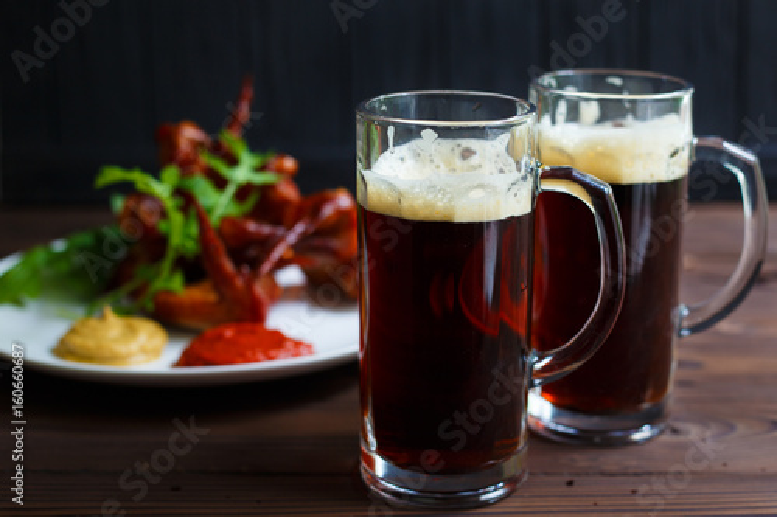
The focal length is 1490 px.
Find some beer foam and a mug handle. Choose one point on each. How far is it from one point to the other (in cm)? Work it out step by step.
Beer foam: pixel (448, 180), depth ≈ 64.4 cm
Mug handle: pixel (608, 278), depth ≈ 68.2 cm
Offset across the image ≈ 8.6 cm
Depth offset = 68.2 - 64.4 = 3.8 cm
Straight-line distance = √(offset across the image² + depth offset²) = √(8.6² + 3.8²) = 9.4 cm
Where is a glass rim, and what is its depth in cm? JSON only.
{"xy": [448, 123], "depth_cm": 63.0}
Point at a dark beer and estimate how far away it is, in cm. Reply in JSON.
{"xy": [443, 340], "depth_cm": 65.8}
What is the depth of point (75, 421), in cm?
77.0
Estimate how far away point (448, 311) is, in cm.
65.4
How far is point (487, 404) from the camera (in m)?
0.669
